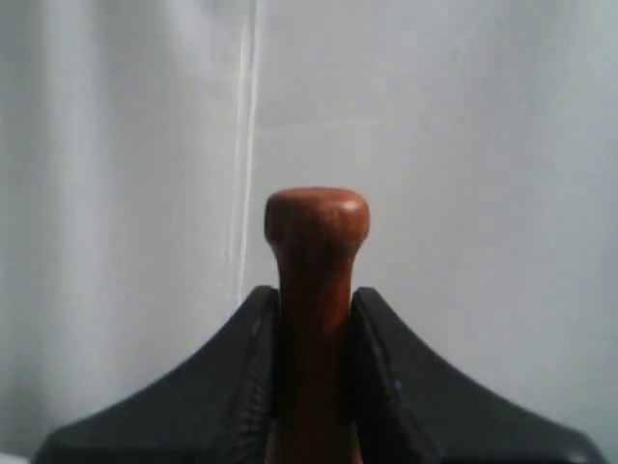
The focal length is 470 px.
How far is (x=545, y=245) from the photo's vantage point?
0.522 metres

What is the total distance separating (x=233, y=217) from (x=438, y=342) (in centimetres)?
28.8

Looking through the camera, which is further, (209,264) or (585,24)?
(209,264)

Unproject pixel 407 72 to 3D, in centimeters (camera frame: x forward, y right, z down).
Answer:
(54.0, 11.2, -16.0)

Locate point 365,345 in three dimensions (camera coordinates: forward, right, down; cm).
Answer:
(8.6, 1.0, 2.4)

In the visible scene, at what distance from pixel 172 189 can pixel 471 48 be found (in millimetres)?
388

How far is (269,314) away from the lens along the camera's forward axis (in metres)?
0.103

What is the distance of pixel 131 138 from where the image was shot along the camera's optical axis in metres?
0.599

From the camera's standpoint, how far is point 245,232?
59.4 centimetres

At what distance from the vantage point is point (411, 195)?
0.554 m

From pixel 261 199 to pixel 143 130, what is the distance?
17.1cm

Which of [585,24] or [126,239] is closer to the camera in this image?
[585,24]

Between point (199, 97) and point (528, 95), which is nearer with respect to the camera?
point (528, 95)

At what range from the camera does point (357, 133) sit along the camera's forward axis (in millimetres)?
559

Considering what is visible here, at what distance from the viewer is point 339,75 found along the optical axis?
0.555m

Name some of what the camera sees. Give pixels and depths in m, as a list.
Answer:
- pestle (318, 233): 0.102 m

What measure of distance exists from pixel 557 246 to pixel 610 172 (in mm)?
93

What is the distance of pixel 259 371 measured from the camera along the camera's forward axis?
0.077 meters
